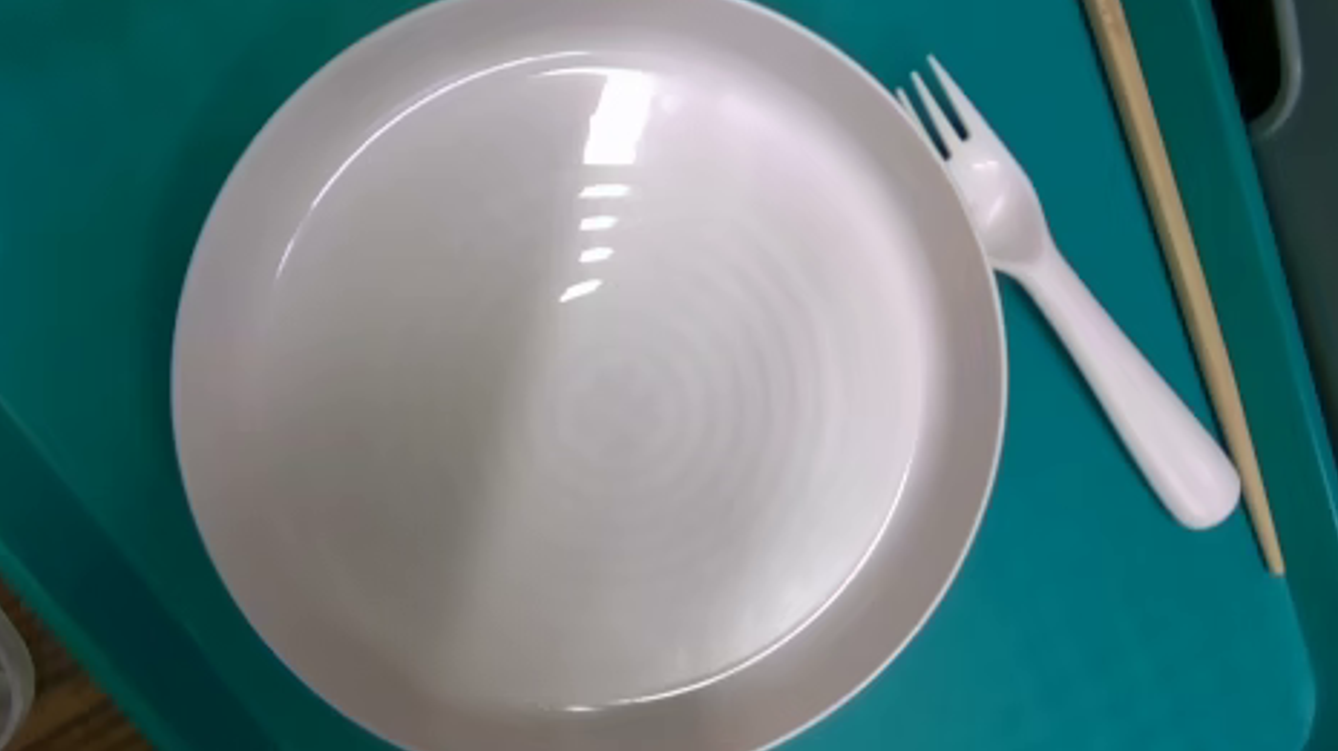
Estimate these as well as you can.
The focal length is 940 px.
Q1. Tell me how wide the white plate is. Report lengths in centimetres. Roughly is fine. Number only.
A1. 18

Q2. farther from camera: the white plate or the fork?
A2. fork

